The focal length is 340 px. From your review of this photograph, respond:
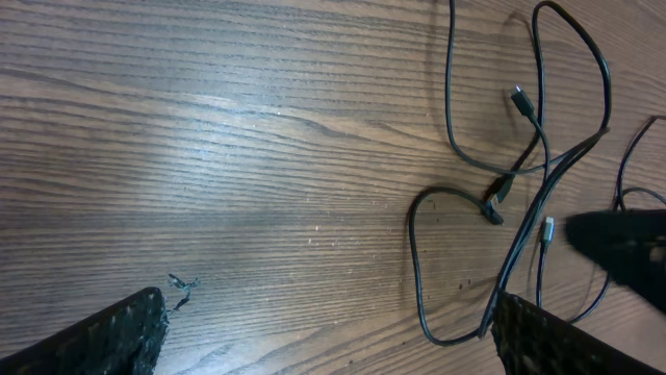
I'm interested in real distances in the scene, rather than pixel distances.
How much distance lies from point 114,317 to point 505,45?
1.247 feet

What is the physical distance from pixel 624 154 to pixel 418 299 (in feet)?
1.302

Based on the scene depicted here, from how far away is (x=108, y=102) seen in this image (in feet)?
0.614

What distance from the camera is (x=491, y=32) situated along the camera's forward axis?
32.4cm

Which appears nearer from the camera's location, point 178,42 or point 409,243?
point 178,42

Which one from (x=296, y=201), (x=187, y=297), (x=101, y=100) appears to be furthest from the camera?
(x=296, y=201)

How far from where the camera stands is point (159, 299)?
0.307 ft

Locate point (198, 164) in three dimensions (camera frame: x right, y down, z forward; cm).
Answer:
(-8.5, -1.5, 21.2)

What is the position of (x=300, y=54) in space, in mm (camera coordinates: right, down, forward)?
(-24, -93, 236)

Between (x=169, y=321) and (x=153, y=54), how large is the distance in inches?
6.41

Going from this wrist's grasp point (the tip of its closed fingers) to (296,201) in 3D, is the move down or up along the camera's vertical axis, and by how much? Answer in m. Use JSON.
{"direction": "up", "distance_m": 0.024}

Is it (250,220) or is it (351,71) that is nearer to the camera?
(250,220)

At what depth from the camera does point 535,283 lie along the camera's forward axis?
39.5 centimetres

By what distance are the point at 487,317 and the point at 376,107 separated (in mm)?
250

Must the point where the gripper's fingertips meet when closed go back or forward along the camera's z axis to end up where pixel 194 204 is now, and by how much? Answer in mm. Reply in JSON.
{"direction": "forward", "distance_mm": 118}

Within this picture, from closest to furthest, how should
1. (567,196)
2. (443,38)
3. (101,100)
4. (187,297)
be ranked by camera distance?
1. (101,100)
2. (187,297)
3. (443,38)
4. (567,196)

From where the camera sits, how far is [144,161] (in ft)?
0.649

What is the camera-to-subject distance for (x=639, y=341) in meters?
0.546

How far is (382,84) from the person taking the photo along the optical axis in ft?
0.889

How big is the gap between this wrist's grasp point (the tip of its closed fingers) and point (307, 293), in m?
0.168

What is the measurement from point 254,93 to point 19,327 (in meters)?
0.184

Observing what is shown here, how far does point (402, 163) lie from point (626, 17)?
41.0cm

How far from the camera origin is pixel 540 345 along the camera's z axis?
0.247ft

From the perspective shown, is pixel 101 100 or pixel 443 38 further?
pixel 443 38

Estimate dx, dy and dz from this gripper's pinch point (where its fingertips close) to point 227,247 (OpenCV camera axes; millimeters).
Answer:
(-70, 6, 130)

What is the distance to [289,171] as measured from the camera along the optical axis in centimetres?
24.1

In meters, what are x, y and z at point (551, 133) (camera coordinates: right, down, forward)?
(0.248, -0.062, 0.383)
